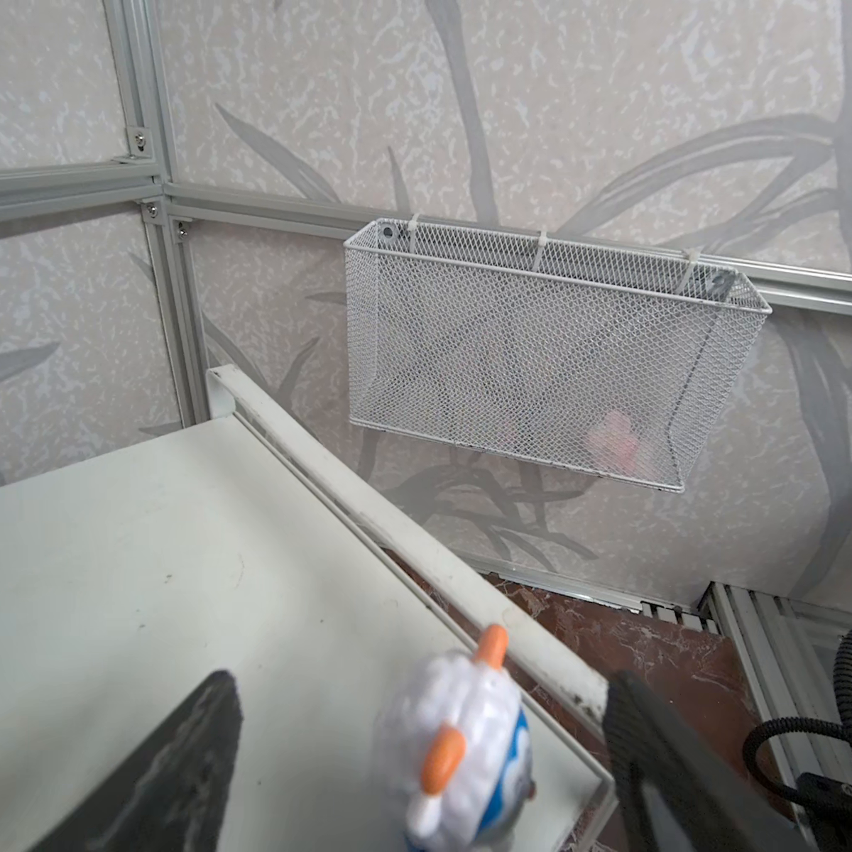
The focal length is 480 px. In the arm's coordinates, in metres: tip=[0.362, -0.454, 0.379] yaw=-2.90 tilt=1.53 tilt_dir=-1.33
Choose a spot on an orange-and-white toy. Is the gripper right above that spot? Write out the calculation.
Orange-and-white toy: at (451, 738)
Going straight down, the gripper lands at: (419, 700)
Gap right in the image ≈ 0.004 m
Gap up in the image ≈ -0.013 m
Image right, in the arm's axes = (cos(yaw), sin(yaw)) = (cos(-2.90), sin(-2.90)) = (-0.971, -0.239)
Image up, in the arm's axes = (-sin(yaw), cos(yaw)) = (0.239, -0.971)
Move = gap right · image right + gap up · image up = 0.004 · (-0.971, -0.239) + (-0.013) · (0.239, -0.971) = (-0.007, 0.012) m
Target = tip + move = (0.362, -0.454) + (-0.007, 0.012) = (0.355, -0.442) m
Length of the move = √((-0.007)² + 0.012²) = 0.014 m
Lined up (within 0.02 m)? 0.014 < 0.02, so yes
